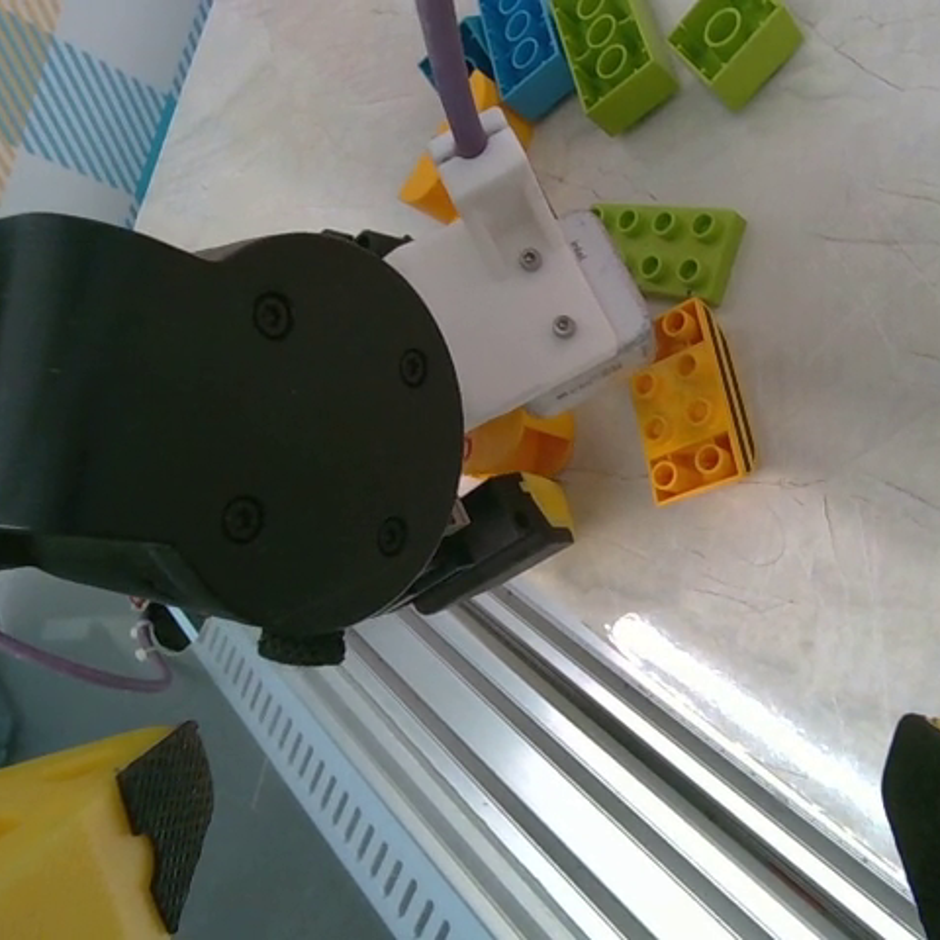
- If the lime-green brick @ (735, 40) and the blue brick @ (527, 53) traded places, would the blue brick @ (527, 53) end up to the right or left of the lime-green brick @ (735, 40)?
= right
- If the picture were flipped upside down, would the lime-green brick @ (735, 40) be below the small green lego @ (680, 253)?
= yes
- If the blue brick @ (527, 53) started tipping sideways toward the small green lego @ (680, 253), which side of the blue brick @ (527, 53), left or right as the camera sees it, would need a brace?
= right
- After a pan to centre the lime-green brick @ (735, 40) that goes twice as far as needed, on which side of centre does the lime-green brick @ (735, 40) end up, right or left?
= left
